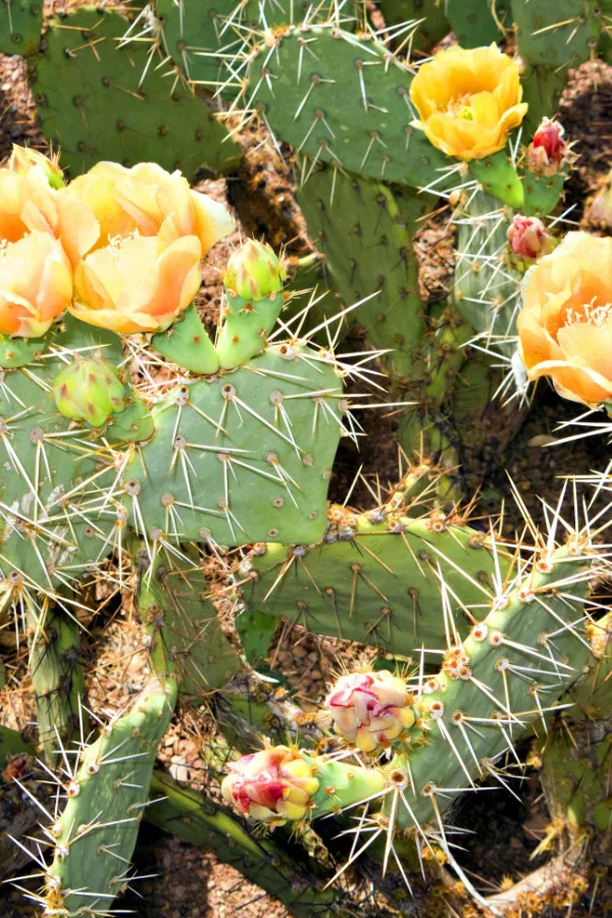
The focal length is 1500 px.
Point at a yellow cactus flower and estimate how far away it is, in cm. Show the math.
Position in the image: (149, 205)
Edges: (69, 185), (233, 225)
Size in the image = √((233 − 69)² + (225 − 185)²) = 169 px
Real size ≈ 7.5 cm
Distance = focal length × real size / size in the image = 1500 × 7.5 / 169 = 66.6 cm
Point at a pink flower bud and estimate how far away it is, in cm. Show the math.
Position in the image: (270, 784)
Edges: (221, 785), (318, 783)
Size in the image = √((318 − 221)² + (785 − 783)²) = 97 px
Real size ≈ 4.5 cm
Distance = focal length × real size / size in the image = 1500 × 4.5 / 97 = 69.6 cm
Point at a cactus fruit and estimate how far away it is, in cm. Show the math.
Position in the image: (249, 303)
Edges: (231, 368), (262, 244)
Size in the image = √((262 − 231)² + (368 − 244)²) = 128 px
Real size ≈ 6.0 cm
Distance = focal length × real size / size in the image = 1500 × 6.0 / 128 = 70.3 cm
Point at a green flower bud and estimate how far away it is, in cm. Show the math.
Position in the image: (89, 391)
Edges: (53, 384), (123, 398)
Size in the image = √((123 − 53)² + (398 − 384)²) = 71 px
Real size ≈ 3.3 cm
Distance = focal length × real size / size in the image = 1500 × 3.3 / 71 = 69.7 cm
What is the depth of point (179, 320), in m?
0.690
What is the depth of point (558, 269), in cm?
70.5
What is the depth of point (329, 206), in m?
1.040
